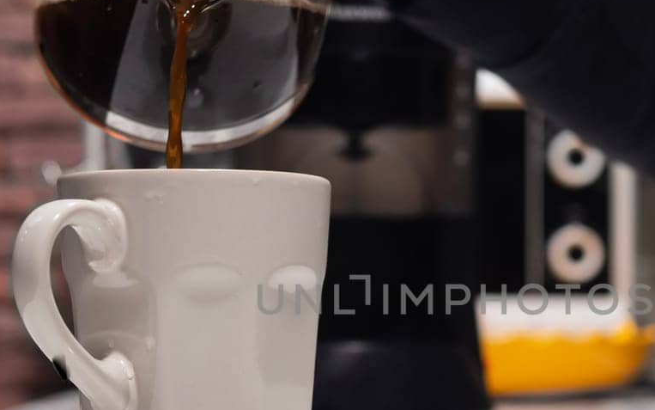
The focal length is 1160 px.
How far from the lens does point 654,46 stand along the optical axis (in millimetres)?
795

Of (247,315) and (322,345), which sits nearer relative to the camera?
(247,315)

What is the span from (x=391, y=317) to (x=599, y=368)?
0.34m

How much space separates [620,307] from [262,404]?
32.6 inches

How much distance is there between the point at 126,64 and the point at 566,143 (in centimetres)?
81

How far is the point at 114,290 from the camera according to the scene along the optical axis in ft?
1.48

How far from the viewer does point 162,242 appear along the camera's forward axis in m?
0.44

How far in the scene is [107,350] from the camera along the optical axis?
456mm

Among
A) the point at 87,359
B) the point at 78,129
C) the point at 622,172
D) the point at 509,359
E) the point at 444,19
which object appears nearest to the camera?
the point at 87,359

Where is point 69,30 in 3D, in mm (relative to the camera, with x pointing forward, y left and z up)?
(515, 108, 73)

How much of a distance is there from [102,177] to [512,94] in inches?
34.0

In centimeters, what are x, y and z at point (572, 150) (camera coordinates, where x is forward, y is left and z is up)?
(126, -27, 6)

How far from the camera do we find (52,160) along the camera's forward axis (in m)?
1.74

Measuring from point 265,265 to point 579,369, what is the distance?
0.65 m

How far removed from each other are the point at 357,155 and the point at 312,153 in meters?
0.03

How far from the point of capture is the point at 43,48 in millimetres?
533

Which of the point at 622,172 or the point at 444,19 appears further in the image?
the point at 622,172

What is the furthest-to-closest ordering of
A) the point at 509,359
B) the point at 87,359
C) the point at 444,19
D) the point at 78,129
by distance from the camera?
the point at 78,129 > the point at 509,359 > the point at 444,19 > the point at 87,359

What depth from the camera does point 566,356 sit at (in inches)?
40.6

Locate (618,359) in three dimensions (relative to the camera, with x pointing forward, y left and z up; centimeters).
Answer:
(104, -27, -14)

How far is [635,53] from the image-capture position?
2.58 ft

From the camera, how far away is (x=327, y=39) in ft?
2.70

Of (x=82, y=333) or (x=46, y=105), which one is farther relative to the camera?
(x=46, y=105)
